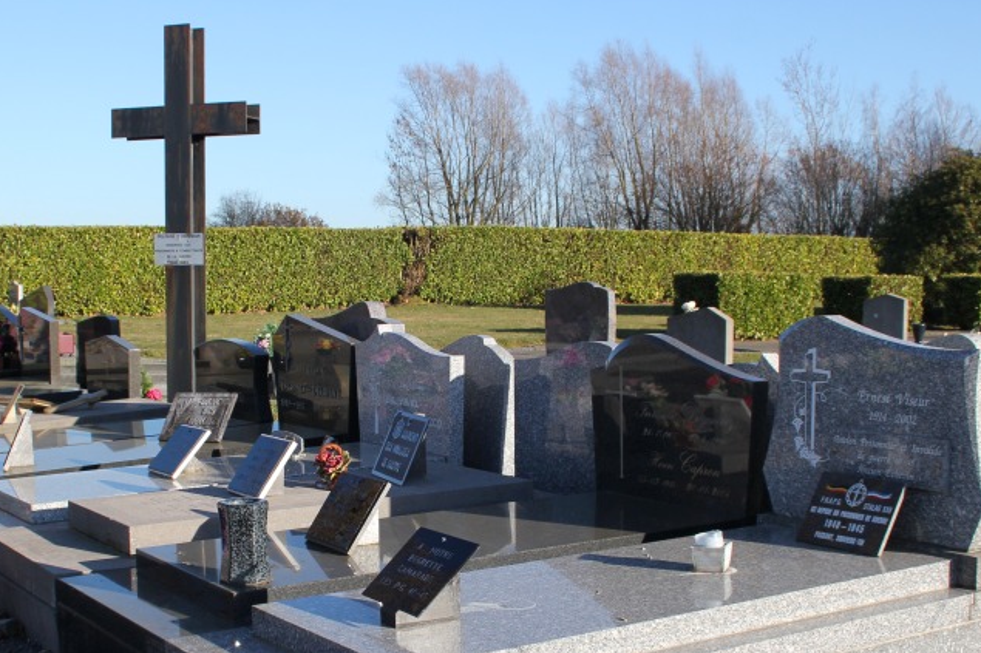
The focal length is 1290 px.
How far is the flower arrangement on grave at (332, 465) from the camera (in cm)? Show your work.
Endpoints: (328, 440), (328, 490)
Actual size ≈ 26.9 cm
Apparent size = 490 - 440 = 50 px
Distance = focal length * actual size / apparent size = 1290 * 26.9 / 50 = 694.0 cm
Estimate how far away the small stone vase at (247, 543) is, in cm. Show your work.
Endpoints: (243, 497), (245, 588)
Actual size ≈ 34.8 cm
Apparent size = sqrt((245 - 243)^2 + (588 - 497)^2) = 91 px
Distance = focal length * actual size / apparent size = 1290 * 34.8 / 91 = 493.3 cm
